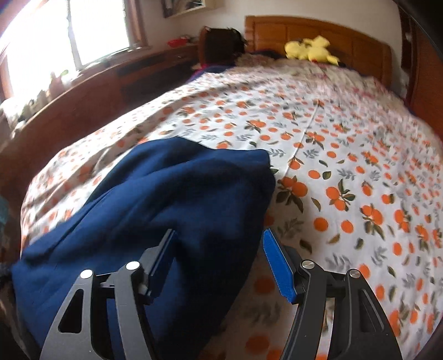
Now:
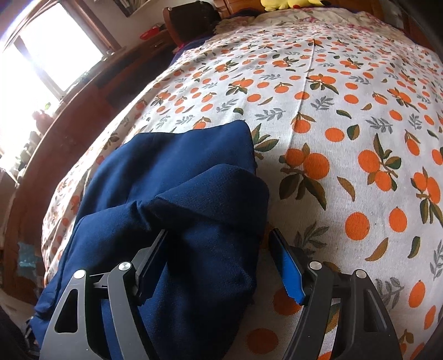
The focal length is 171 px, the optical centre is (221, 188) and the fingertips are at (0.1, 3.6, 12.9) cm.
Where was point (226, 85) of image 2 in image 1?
[244, 121]
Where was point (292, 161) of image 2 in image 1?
[285, 184]
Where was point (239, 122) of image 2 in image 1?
[262, 151]
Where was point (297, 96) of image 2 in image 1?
[295, 145]
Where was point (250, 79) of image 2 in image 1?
[263, 122]
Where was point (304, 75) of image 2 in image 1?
[303, 130]
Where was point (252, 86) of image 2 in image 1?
[264, 128]
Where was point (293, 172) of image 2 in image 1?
[286, 190]
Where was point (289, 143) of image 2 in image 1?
[285, 173]
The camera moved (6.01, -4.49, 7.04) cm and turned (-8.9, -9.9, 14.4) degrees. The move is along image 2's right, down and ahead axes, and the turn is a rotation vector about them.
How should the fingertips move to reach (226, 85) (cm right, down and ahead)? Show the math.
Match in image 1: (244, 121)
Lens distortion: large, but it has little effect on this depth
With the camera's turn undone = (244, 121) rotated by (8.9, 9.9, -14.4) degrees = (255, 77)
Shift in x = 255 − 226 = 29 px
Pixels from centre = 255 − 221 = 34 px
Depth = (focal length × move right − pixels from centre × move ahead) / shift = (171 × 6.01 − 34 × 7.04) / 29 = (1027.71 − 239.36) / 29 = 788.35 / 29 = 27.2 cm
Right of the camera ≈ 0.9 cm
Down from the camera ≈ -18.8 cm
From the fingertips = (right, down, depth) − fingertips = (0.9, -18.8, 27.2) − (0.1, 3.6, 12.9) = (0.8, -22.4, 14.3) cm
If I closed now, would that point be between the fingertips? no
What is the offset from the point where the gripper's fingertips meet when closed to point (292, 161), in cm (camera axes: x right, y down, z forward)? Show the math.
Match in image 1: (285, 184)
Lens distortion: small
With the camera's turn undone = (285, 184) rotated by (8.9, 9.9, -14.4) degrees = (316, 134)
Shift in y = 134 − 161 = -27 px
Pixels from centre = 134 − 188 = -54 px
Depth = (focal length × move down − pixels from centre × move ahead) / shift = (171 × (-4.49) − (-54) × 7.04) / (-27) = (-767.79 − (-380.16)) / (-27) = -387.63 / (-27) = 14.4 cm
Right of the camera ≈ 6.5 cm
Down from the camera ≈ -2.4 cm
From the fingertips = (right, down, depth) − fingertips = (6.5, -2.4, 14.4) − (0.1, 3.6, 12.9) = (6.4, -6.0, 1.5) cm
If I closed now, would that point be between the fingertips? no
